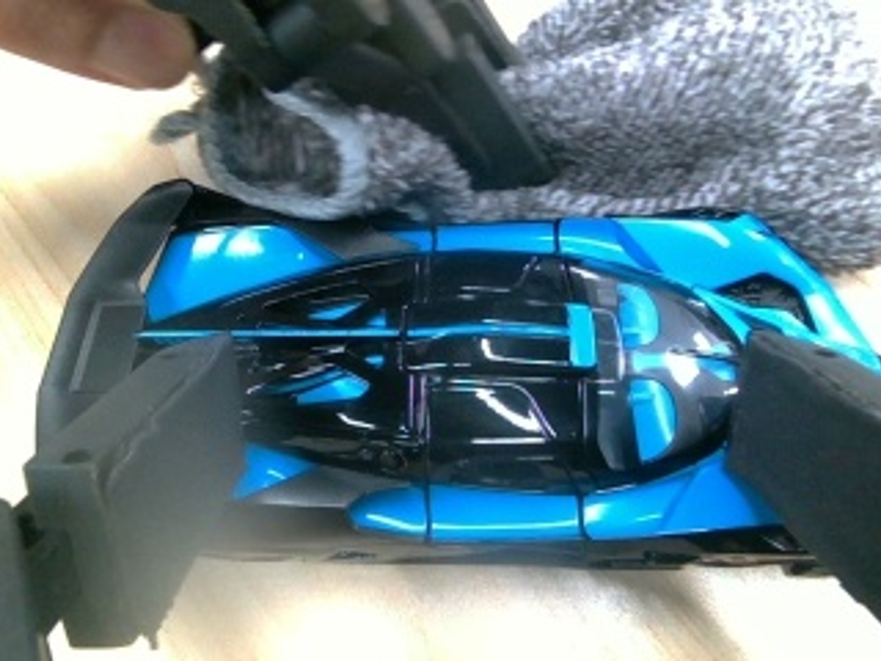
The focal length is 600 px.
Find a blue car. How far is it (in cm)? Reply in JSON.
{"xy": [491, 364], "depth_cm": 9.6}
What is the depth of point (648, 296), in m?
0.111
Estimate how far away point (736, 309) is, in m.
0.112
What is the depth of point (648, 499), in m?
0.096
